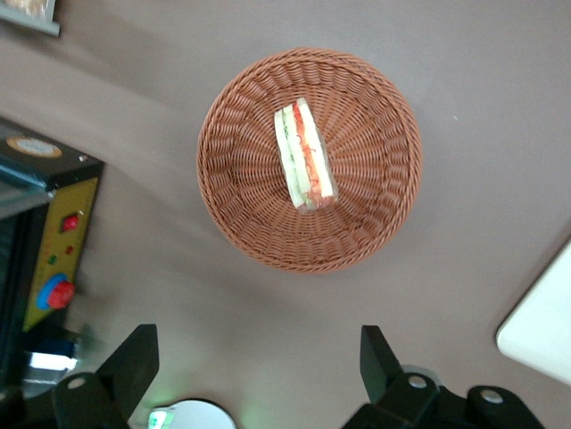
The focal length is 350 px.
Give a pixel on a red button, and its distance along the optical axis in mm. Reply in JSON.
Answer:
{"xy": [70, 223], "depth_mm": 496}

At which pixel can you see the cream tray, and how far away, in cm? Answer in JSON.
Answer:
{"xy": [544, 322], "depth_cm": 54.4}

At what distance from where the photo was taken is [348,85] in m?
0.443

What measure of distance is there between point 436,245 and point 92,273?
1.859 feet

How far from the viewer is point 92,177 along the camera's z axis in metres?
0.504

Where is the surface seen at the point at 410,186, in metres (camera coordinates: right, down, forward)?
(0.158, -0.042, 0.444)

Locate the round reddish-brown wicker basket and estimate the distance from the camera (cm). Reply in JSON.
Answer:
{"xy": [232, 206], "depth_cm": 50.4}

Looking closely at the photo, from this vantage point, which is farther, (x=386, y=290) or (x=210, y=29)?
(x=386, y=290)

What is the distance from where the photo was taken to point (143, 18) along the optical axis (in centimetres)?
46.3

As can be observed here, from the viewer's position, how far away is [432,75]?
45.6 cm

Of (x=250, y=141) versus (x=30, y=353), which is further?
(x=30, y=353)

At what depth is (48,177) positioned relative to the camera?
0.411m

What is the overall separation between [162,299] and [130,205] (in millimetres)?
171

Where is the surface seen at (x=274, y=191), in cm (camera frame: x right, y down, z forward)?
(-2.0, -4.0, 50.6)

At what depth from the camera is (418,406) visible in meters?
0.093

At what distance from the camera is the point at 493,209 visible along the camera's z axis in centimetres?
50.2

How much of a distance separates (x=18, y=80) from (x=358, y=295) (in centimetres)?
60.2

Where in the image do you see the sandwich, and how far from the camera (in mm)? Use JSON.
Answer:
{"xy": [305, 157], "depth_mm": 405}

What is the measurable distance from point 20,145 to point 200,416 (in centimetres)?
51.6

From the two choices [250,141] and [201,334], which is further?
[201,334]

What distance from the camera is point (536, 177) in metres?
0.485
